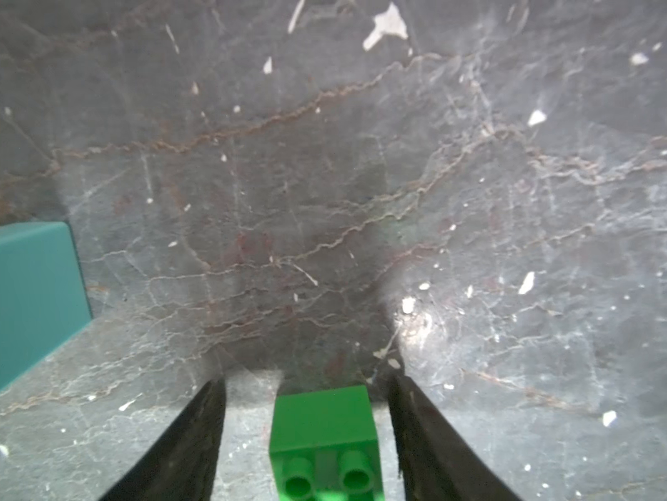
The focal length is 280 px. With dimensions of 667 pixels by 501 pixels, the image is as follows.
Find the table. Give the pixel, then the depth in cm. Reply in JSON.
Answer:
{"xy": [297, 194], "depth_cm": 7.8}

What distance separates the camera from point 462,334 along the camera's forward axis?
9.5cm

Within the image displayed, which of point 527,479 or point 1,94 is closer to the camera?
point 1,94

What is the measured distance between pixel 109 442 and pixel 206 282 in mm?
72

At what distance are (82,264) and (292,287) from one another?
6.4cm

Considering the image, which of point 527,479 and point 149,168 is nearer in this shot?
point 149,168

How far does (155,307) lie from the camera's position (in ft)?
0.274

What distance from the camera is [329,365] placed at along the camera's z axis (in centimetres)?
9.5

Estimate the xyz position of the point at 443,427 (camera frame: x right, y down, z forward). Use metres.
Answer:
(0.027, 0.041, 0.075)

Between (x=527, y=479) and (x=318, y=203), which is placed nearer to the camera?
(x=318, y=203)

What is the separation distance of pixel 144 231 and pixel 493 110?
101 millimetres

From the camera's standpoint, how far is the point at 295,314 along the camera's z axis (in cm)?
8.8

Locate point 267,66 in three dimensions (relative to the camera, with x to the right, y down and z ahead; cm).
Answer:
(-1.7, -4.4, 6.8)

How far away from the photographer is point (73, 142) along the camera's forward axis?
6.8cm

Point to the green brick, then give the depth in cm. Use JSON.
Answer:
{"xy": [323, 428], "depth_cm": 8.4}

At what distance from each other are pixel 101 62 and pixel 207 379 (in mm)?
91

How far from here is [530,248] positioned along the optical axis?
88 mm

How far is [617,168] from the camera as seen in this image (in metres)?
0.084

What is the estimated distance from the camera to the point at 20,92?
0.208ft
